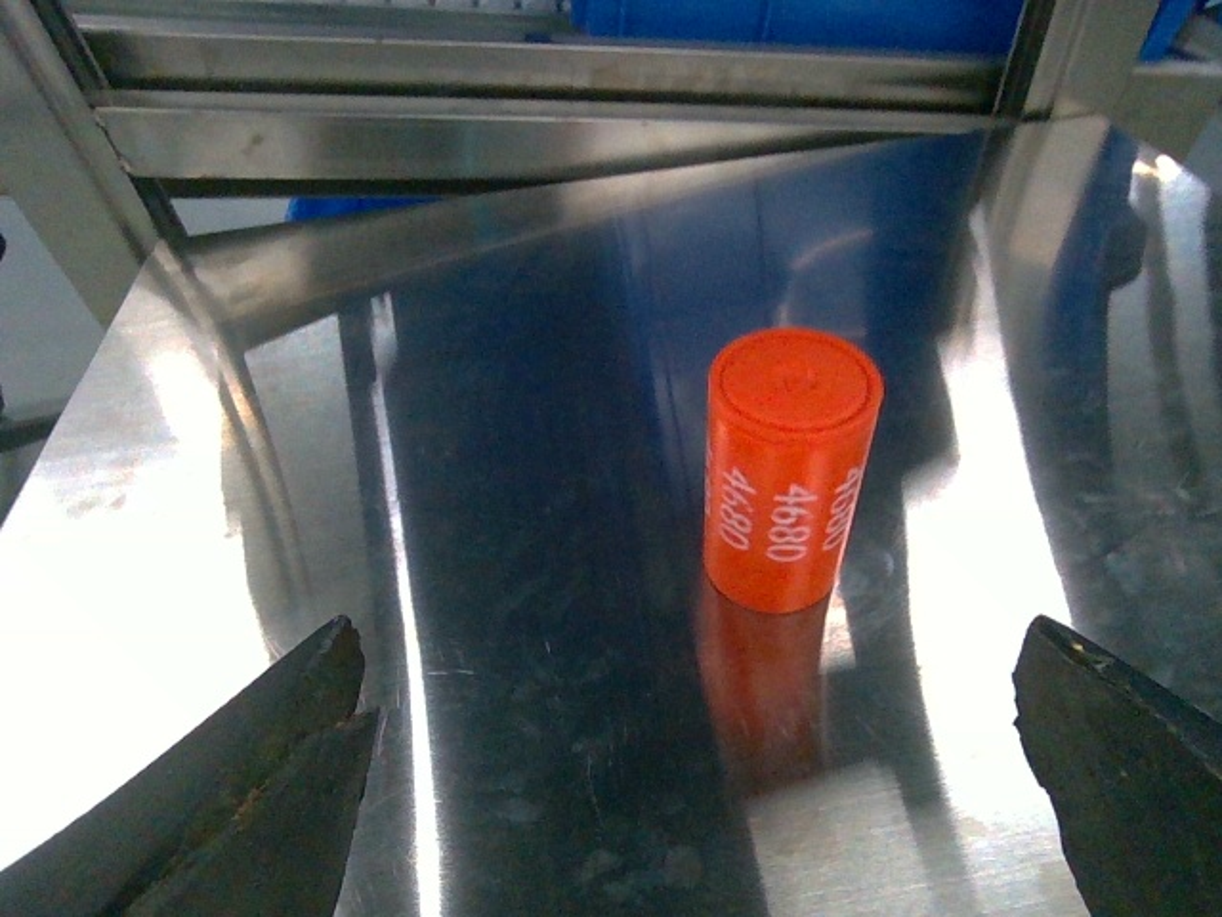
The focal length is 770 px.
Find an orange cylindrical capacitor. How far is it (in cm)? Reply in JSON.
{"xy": [795, 392], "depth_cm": 21.8}
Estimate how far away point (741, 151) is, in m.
0.532
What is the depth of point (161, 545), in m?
0.300
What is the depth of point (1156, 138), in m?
0.596
